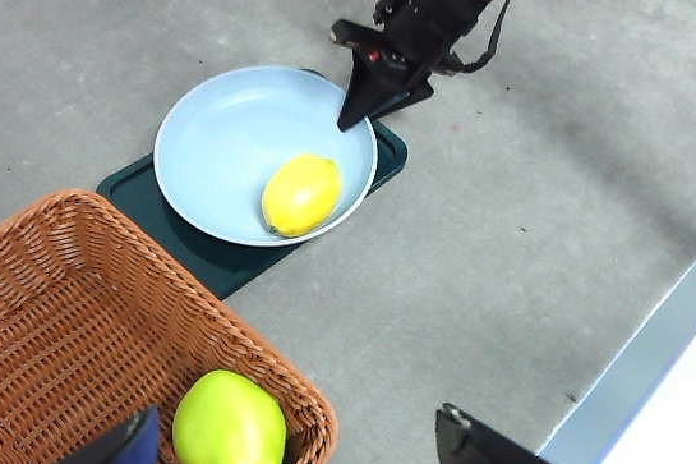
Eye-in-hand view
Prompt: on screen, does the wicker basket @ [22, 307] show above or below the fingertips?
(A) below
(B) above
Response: B

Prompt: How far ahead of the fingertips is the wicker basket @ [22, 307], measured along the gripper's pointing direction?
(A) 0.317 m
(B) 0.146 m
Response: A

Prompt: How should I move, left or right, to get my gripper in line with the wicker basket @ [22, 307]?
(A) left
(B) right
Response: A

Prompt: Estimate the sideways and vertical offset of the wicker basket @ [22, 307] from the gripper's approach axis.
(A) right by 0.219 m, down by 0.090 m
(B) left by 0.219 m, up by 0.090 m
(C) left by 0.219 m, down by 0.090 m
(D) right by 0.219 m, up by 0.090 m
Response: C

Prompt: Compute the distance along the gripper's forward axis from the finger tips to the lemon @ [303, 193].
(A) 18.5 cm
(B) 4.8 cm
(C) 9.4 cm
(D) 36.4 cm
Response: D

